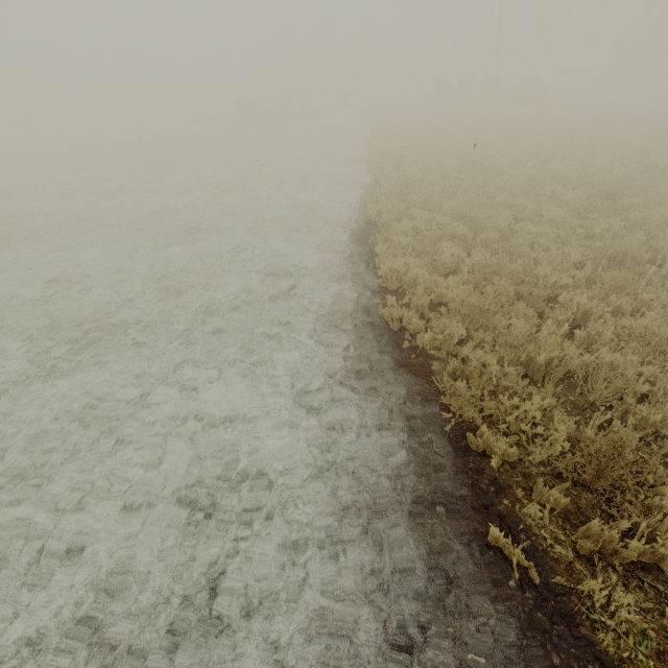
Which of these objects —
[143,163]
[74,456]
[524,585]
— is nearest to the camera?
[524,585]

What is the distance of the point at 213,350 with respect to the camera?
18.2 ft

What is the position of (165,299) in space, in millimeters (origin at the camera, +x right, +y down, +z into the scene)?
(-3491, -724, 6918)

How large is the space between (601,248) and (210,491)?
28.4 feet

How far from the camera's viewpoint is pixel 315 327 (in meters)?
5.94

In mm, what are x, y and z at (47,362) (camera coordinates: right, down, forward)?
(-4705, 471, 5484)

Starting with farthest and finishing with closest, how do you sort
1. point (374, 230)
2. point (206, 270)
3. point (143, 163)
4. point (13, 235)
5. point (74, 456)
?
point (143, 163) → point (13, 235) → point (374, 230) → point (206, 270) → point (74, 456)

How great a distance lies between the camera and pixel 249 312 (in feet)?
20.9

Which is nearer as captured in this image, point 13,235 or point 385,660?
point 385,660

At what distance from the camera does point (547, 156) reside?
13.1m

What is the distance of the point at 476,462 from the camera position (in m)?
3.60

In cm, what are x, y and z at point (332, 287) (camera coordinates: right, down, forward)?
(-3, -97, 697)

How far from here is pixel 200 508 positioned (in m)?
3.52

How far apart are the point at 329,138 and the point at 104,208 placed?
18570 mm

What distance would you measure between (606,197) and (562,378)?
27.0 ft

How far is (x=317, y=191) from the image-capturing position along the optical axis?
43.5 ft

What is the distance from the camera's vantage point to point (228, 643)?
2.69m

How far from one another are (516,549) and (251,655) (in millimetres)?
2253

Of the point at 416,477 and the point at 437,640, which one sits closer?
the point at 437,640

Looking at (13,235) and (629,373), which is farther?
(13,235)

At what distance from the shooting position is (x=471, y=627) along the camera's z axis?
8.50 ft

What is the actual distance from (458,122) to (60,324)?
27281 millimetres
